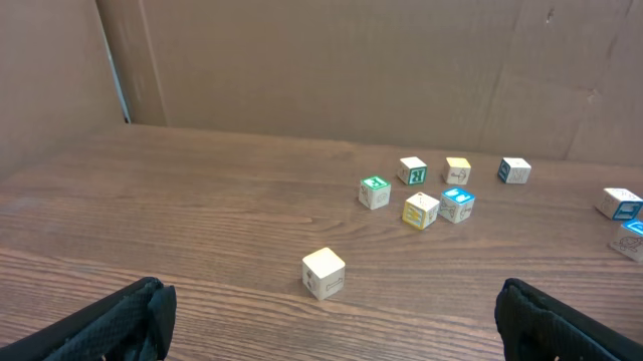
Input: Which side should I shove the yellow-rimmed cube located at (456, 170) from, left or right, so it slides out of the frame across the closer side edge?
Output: left
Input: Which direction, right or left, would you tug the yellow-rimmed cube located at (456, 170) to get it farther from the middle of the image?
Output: right
